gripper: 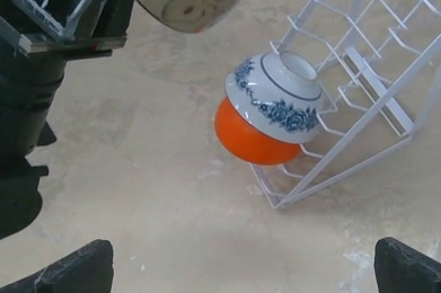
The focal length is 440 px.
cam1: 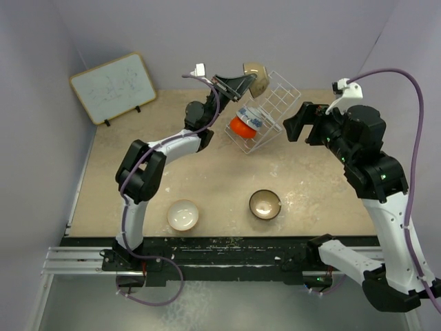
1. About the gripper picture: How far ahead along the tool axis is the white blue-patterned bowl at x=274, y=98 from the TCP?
27.8 cm
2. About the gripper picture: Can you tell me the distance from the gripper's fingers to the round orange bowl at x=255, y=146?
33.9 cm
